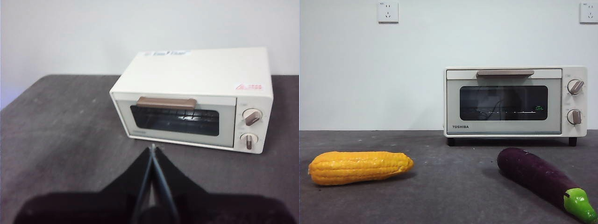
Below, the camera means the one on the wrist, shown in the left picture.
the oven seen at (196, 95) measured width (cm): 35
